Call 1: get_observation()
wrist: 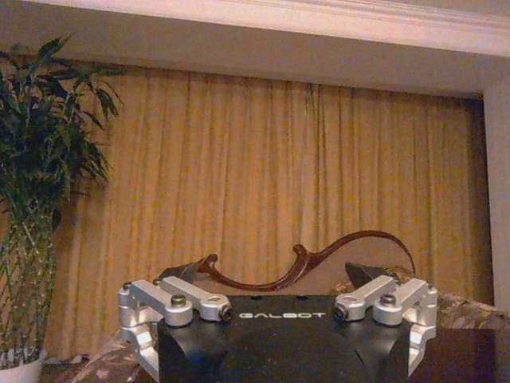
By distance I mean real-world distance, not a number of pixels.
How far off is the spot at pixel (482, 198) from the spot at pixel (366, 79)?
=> Estimated: 1.56 metres.
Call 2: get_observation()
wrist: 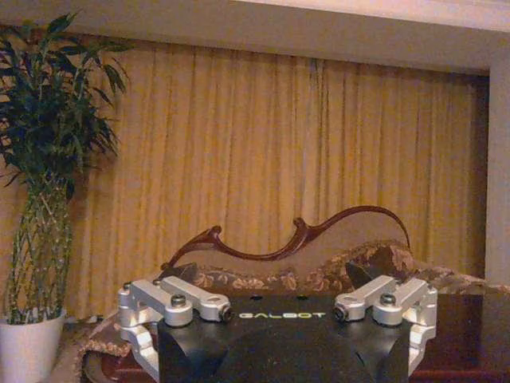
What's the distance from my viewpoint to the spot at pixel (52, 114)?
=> It's 1.78 metres away.
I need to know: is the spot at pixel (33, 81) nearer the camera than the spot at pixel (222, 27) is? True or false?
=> true
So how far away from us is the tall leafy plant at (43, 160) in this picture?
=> That's 1.80 metres.
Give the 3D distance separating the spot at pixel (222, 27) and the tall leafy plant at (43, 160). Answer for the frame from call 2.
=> ~1.45 metres
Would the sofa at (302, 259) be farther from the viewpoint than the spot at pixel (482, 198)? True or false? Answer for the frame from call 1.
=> false
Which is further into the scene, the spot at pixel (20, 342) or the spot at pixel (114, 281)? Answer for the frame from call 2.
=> The more distant is the spot at pixel (114, 281).
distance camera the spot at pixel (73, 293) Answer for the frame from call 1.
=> The spot at pixel (73, 293) sits about 2.30 metres away.
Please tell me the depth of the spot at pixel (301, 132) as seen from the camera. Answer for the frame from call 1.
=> 2.69 metres.
